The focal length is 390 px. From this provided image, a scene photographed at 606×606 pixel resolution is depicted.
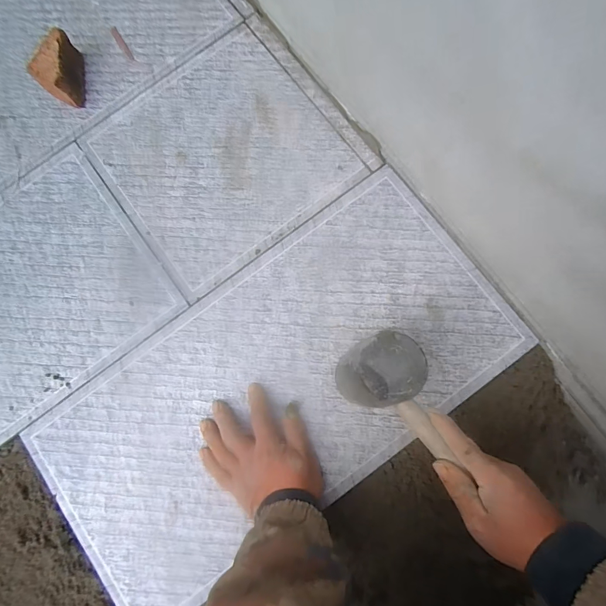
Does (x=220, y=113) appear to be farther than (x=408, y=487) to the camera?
Yes

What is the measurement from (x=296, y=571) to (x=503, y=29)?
44.6cm

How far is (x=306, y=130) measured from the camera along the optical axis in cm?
53.8

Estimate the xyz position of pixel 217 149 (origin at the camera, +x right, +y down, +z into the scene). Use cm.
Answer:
(-12.0, -21.4, 54.2)

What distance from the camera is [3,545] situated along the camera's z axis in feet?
1.642

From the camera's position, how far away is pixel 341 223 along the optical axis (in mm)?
518

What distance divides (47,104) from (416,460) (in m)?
0.713

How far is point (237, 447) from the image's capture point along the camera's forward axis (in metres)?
0.462

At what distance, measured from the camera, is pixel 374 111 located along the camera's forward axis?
485 millimetres

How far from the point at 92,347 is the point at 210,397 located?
17.7 centimetres

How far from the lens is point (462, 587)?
0.528 metres

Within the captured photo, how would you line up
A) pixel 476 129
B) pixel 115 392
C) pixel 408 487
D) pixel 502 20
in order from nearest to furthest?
pixel 502 20, pixel 476 129, pixel 408 487, pixel 115 392

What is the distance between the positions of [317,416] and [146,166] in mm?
412

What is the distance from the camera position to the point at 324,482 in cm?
46.9

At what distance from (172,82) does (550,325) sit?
59.6 cm

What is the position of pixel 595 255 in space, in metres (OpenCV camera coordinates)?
(0.239, -0.039, 0.317)

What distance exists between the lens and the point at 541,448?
0.526 metres

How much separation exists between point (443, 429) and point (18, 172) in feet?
2.141

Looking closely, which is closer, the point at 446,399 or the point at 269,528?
the point at 269,528

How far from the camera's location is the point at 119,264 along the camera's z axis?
532 millimetres

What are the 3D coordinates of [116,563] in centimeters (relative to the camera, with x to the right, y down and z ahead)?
(-22.9, 32.0, 47.5)

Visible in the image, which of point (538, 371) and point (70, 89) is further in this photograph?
point (70, 89)

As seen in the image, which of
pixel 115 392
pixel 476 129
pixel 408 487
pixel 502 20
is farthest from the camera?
pixel 115 392
